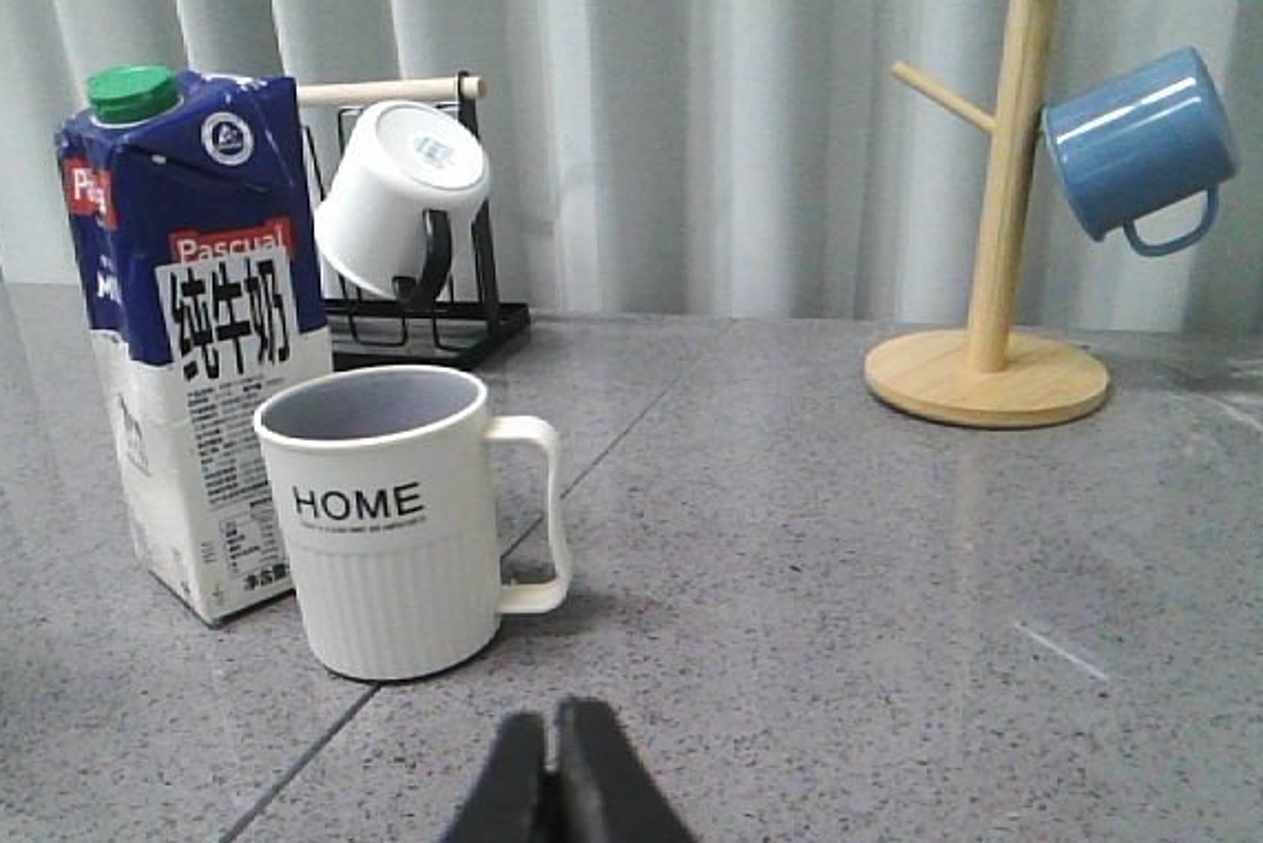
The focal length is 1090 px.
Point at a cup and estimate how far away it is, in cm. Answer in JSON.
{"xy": [374, 452], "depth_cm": 35.5}
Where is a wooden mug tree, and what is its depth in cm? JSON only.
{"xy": [985, 375], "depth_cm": 60.3}
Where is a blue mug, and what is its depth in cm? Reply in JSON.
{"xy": [1142, 142], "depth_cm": 52.4}
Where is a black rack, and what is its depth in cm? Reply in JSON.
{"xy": [374, 330], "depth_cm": 79.4}
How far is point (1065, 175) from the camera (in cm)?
54.7
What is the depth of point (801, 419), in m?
0.598
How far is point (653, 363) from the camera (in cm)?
70.2
